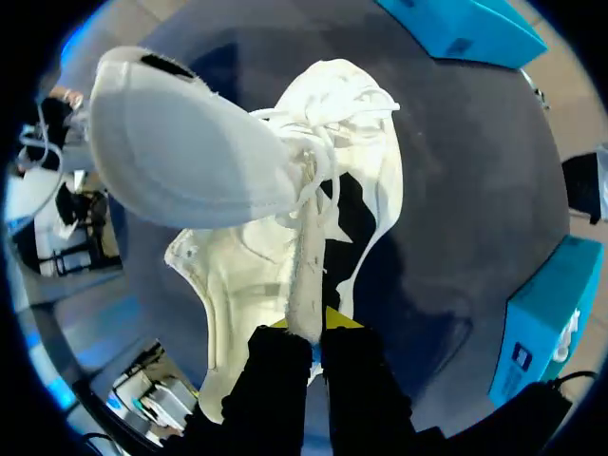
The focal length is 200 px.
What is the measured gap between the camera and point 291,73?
0.639 ft

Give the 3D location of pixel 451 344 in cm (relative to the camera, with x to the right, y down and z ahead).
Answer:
(21.0, 17.3, 22.5)

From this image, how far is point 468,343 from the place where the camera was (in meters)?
0.223

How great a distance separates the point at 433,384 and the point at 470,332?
121 millimetres

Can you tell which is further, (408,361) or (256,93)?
(408,361)

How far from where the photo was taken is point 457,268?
21.1 cm

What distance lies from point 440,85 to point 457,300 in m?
0.302

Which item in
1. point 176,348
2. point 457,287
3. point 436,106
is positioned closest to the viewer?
point 436,106

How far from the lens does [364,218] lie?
0.213m

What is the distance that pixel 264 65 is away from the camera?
0.638ft

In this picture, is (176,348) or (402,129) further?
(176,348)

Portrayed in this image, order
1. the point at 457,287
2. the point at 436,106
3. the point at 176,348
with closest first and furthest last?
the point at 436,106, the point at 457,287, the point at 176,348

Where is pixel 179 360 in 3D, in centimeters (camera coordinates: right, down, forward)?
(-27.9, 25.6, 27.0)

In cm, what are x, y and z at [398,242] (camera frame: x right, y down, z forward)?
(9.2, 1.0, 21.3)

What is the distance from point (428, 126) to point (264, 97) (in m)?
0.207

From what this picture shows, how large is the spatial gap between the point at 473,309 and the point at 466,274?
0.067 metres

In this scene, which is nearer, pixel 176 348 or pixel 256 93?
pixel 256 93

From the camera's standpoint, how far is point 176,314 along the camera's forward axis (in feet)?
0.826

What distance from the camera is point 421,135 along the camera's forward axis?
0.194 meters

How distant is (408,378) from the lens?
0.238 metres

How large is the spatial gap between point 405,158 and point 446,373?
361 millimetres

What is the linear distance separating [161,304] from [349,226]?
1.089ft

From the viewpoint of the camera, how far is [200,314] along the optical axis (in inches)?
9.69
